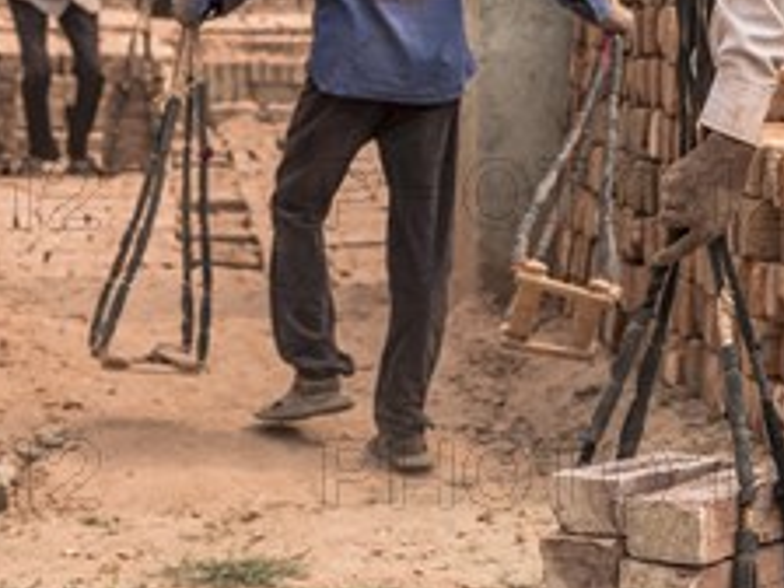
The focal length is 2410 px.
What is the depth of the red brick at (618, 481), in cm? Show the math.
Opposite edges: (551, 497), (727, 466)
Real span ≈ 29.6 cm
Span in the image = √((727 − 551)² + (497 − 466)²) = 179 px
Depth = focal length × real span / span in the image = 2410 × 29.6 / 179 = 398.5 cm
